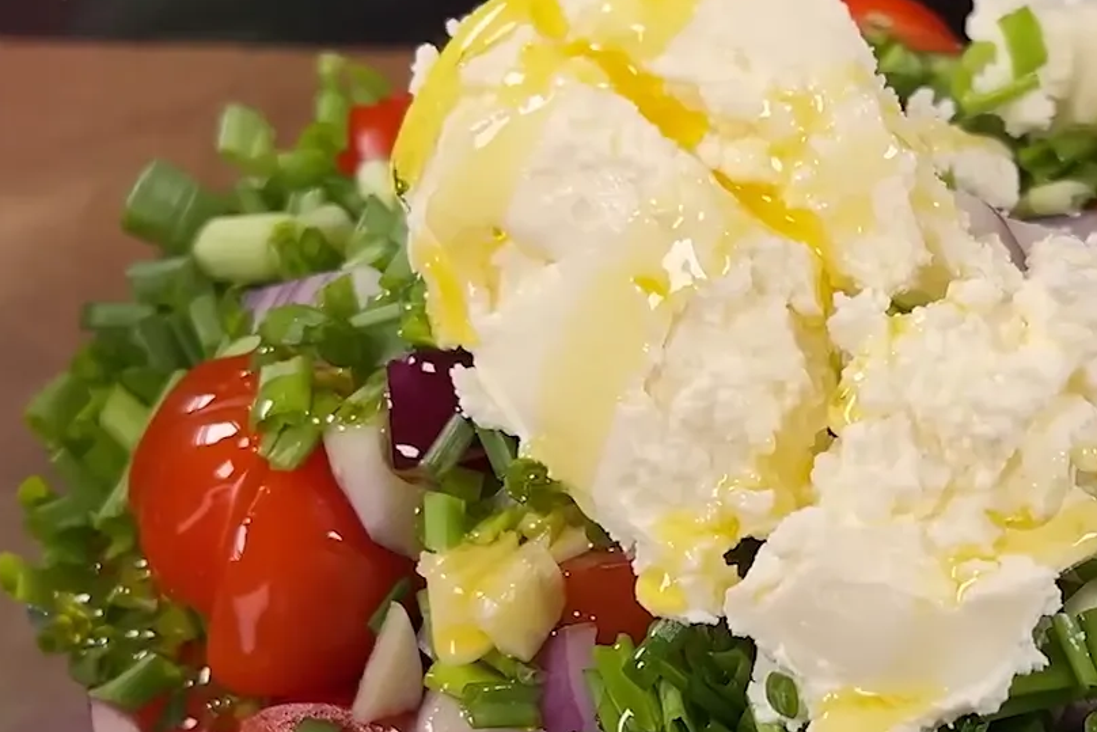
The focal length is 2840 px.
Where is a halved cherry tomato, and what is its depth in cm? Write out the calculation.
Position in the image: (254, 543)
Edges: (171, 393), (342, 694)
Size in pixels = √((342 - 171)² + (694 - 393)²) = 346 px
Real size ≈ 3.5 cm
Distance from the camera = focal length × real size / size in pixels = 2840 × 3.5 / 346 = 28.7 cm
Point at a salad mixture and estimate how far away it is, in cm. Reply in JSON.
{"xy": [875, 499], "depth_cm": 24.7}
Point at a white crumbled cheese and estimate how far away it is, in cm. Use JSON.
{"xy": [664, 232], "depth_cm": 25.5}
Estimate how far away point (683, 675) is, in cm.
26.1
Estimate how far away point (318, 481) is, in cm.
28.8
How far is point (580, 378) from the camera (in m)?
0.256
